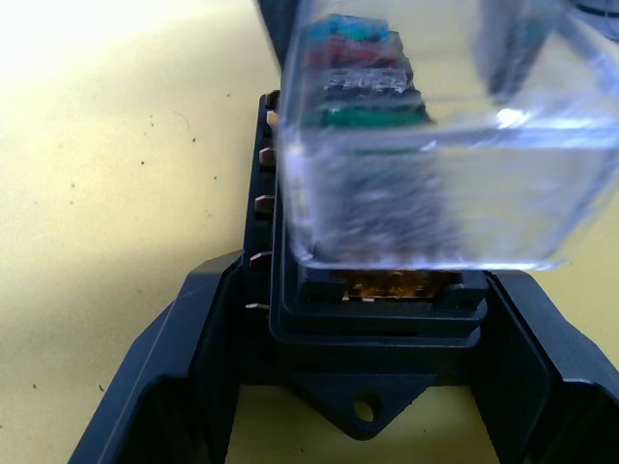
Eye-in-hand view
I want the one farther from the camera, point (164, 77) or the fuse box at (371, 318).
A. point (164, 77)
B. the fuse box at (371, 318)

A. point (164, 77)

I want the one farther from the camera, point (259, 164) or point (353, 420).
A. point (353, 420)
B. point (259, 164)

B. point (259, 164)

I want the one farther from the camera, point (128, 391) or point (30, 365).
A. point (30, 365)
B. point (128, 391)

A. point (30, 365)

